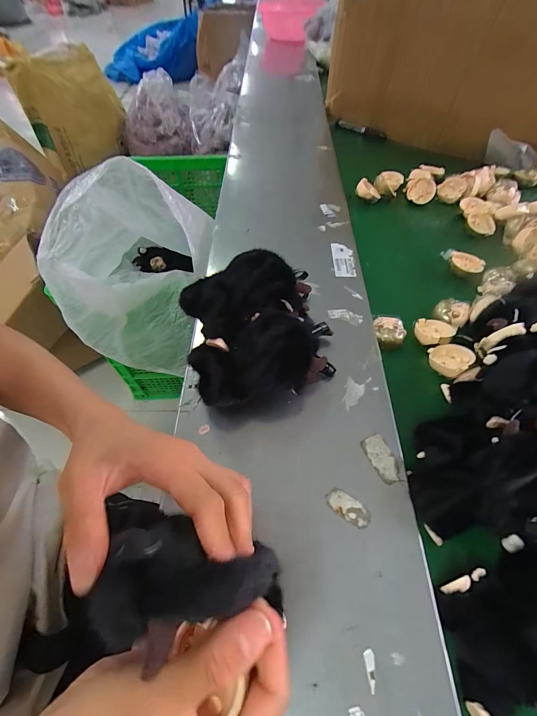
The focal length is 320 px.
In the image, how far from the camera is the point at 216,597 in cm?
16.1

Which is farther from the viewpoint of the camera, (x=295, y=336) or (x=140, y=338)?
(x=140, y=338)

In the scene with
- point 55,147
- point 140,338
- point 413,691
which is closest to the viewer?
point 413,691

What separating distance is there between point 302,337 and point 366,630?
25.8 centimetres

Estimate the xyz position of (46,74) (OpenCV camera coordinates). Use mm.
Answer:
(-771, -982, 1097)

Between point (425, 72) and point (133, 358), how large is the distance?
95.7 cm

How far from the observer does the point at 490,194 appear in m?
0.60

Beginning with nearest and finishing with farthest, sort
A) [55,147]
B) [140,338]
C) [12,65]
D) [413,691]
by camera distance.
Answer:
[413,691], [140,338], [12,65], [55,147]

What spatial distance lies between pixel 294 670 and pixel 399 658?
79 millimetres

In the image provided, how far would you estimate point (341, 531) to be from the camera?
28.7 cm

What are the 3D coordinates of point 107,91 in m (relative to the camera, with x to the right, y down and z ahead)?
(-0.623, -1.027, 1.222)

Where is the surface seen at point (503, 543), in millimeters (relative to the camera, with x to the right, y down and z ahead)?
(219, 173, 295)

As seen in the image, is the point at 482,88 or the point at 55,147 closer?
the point at 482,88

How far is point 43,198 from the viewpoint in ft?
2.90

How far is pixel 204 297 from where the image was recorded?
33.9 cm

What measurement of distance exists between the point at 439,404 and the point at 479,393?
47 millimetres

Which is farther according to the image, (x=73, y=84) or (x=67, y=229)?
(x=73, y=84)

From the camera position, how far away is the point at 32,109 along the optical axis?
1.18 metres

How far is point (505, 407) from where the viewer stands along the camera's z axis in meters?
0.32

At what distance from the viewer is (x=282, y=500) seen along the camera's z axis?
0.30 meters

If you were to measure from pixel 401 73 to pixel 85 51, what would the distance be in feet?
3.85

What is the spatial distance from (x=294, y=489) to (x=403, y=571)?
0.11m

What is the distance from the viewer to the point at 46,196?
900mm
